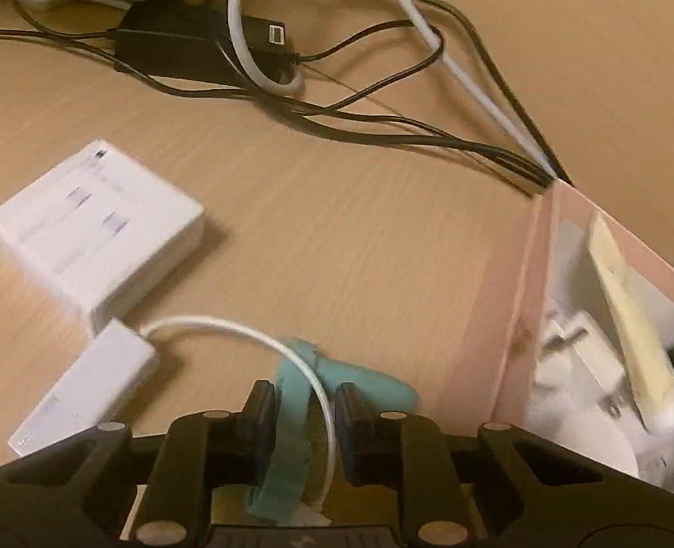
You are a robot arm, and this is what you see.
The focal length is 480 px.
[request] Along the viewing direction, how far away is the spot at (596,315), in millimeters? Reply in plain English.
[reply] Looking through the camera, the spot at (596,315) is about 226 mm away.
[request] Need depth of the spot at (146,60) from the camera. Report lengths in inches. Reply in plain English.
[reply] From the viewpoint of this photo, the spot at (146,60) is 10.8 in away.
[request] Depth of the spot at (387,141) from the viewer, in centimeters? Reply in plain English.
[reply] In this image, the depth of the spot at (387,141) is roughly 30.3 cm.
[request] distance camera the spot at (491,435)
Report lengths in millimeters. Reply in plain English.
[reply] From where the picture was taken, the spot at (491,435) is about 87 mm away.
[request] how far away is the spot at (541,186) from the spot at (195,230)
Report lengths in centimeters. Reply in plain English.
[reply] Taking depth into account, the spot at (195,230) and the spot at (541,186) are 24.2 cm apart.
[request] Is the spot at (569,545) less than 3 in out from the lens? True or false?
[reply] True
